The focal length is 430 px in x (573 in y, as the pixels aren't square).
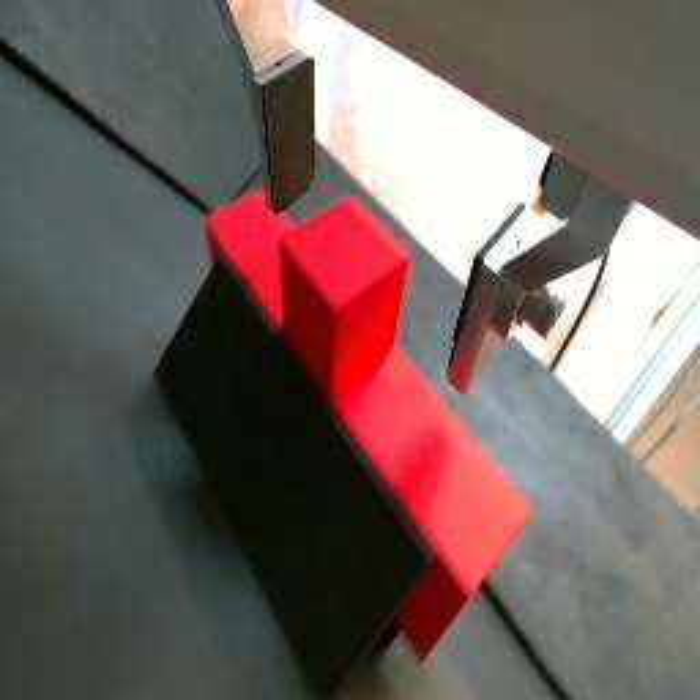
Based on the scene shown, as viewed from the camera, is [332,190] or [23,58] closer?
[23,58]

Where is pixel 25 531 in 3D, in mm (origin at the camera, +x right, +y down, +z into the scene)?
(-72, 30, 96)

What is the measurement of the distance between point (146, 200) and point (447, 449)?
30.9 centimetres

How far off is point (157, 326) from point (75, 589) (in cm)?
13.3

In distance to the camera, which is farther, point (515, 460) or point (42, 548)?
point (515, 460)

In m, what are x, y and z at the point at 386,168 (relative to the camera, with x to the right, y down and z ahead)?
(0.068, -0.209, 0.643)

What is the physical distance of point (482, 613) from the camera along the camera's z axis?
29.1 centimetres

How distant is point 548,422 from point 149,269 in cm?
36.1

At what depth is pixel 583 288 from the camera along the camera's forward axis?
0.527 metres

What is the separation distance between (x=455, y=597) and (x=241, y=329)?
10.1 cm

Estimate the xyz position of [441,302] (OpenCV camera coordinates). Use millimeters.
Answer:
(112, -43, 480)

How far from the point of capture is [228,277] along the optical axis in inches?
6.75

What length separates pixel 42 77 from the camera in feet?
1.094

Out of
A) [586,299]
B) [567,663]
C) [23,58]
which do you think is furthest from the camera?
[586,299]

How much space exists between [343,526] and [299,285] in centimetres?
5.8

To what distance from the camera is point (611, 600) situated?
0.325 m

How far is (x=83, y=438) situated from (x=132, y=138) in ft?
1.132

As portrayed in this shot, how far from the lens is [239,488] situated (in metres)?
0.153

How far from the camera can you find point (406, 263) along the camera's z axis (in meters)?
0.137

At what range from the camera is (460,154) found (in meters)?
0.593

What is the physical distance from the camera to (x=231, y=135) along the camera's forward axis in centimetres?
52.2

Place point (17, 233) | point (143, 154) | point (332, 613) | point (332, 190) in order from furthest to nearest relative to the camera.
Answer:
point (332, 190), point (143, 154), point (17, 233), point (332, 613)
